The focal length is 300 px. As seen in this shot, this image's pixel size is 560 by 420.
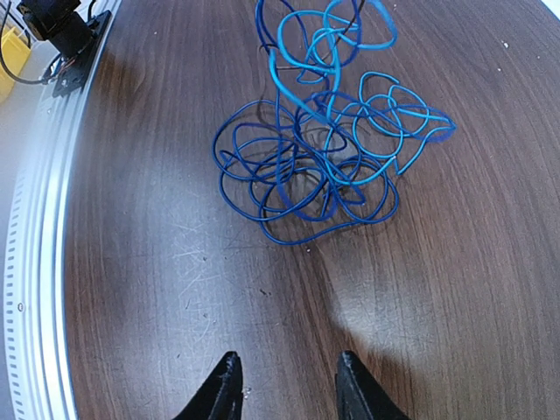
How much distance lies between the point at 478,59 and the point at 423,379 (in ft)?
1.007

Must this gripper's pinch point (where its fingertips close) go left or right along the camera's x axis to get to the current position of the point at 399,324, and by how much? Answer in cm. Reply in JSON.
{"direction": "right", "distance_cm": 7.7}

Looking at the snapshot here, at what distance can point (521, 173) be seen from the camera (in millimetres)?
198

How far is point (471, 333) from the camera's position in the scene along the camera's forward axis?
16.9cm

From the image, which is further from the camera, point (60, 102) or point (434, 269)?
point (60, 102)

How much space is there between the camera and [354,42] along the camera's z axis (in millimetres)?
262

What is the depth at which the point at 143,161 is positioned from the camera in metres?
0.261

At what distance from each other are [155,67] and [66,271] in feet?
0.823

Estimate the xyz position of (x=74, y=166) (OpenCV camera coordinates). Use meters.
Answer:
(-0.240, -0.047, 0.280)

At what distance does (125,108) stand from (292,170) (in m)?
0.214

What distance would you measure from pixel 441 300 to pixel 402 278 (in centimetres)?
3.4

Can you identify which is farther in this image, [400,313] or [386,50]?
[386,50]

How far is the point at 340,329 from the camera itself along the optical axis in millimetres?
188

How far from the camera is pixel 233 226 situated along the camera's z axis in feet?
0.737

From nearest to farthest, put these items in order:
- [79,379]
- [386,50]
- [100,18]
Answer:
[79,379], [386,50], [100,18]

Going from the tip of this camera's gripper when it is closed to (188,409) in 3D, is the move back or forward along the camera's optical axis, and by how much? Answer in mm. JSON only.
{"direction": "back", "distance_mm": 34}

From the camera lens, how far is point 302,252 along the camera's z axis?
21.0 centimetres

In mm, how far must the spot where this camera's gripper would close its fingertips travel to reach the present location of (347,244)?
125

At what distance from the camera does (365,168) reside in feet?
0.730

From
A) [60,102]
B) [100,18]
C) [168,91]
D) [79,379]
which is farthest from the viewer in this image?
[100,18]

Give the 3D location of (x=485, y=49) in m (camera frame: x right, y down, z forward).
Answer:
(0.223, -0.176, 0.244)

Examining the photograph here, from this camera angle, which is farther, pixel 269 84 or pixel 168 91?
pixel 168 91

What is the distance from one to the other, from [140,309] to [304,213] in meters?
0.155

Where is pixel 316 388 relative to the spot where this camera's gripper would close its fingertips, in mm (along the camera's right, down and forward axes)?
(20, 68, 85)

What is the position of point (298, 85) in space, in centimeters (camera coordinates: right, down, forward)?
(1.4, -11.5, 26.2)

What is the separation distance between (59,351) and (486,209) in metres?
0.407

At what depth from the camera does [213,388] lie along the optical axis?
0.068 metres
